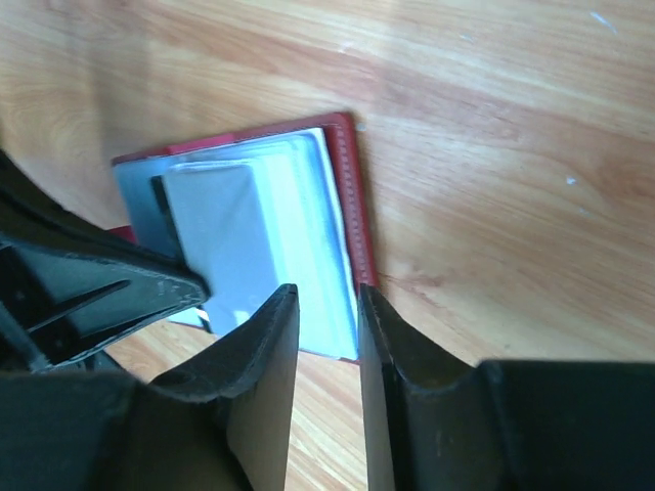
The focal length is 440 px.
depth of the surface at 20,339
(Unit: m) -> Around 0.196 metres
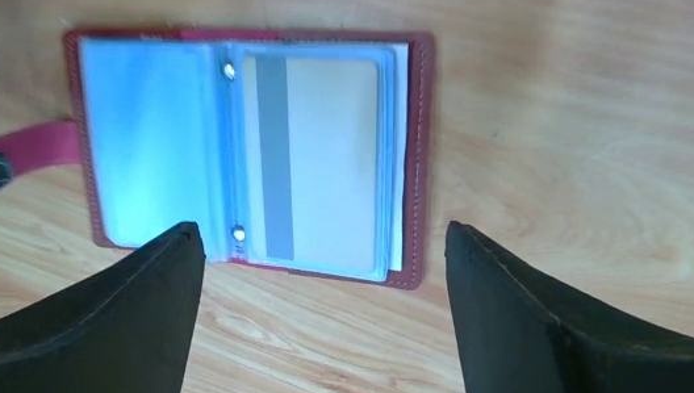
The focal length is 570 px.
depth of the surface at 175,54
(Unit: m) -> Around 0.222 metres
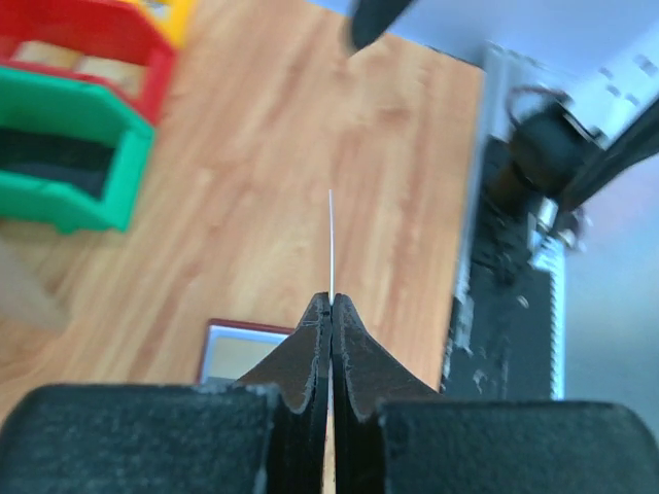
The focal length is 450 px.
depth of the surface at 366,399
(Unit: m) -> Around 0.068 metres
